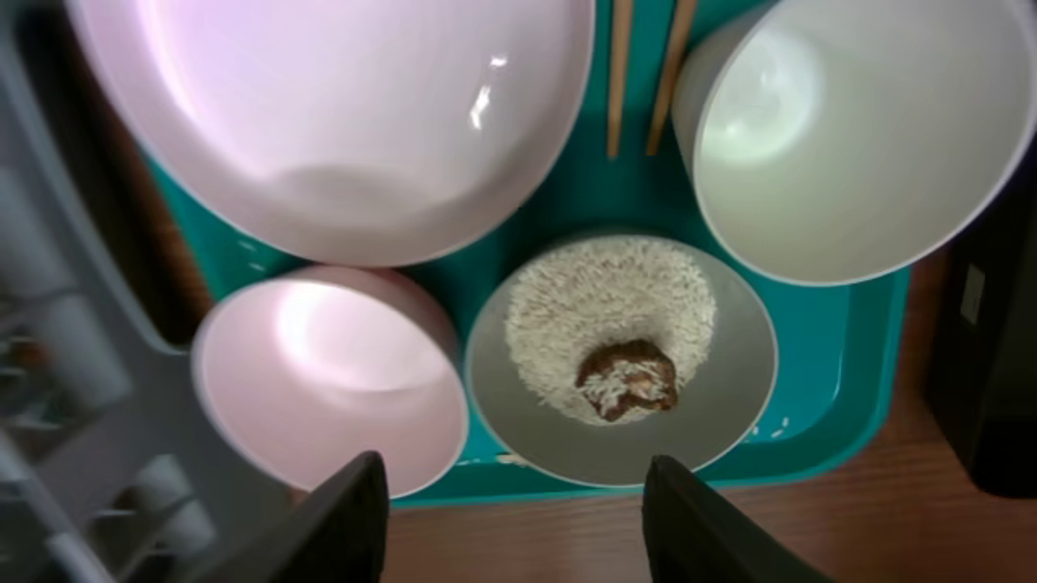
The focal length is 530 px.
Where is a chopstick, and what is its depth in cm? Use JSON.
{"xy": [678, 54], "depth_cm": 19.1}
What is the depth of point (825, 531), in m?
0.302
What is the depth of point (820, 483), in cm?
28.6
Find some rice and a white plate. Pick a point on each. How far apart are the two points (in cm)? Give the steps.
Rice: at (613, 290), depth ~ 23.0 cm
White plate: at (358, 120), depth ~ 21.7 cm
Offset in the image plane ~ 12.8 cm
Depth offset = 23.0 - 21.7 = 1.3 cm
Straight-line distance = sqrt(offset in the image plane**2 + depth offset**2) = sqrt(12.8**2 + 1.3**2) = 12.9 cm
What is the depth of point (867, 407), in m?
0.243
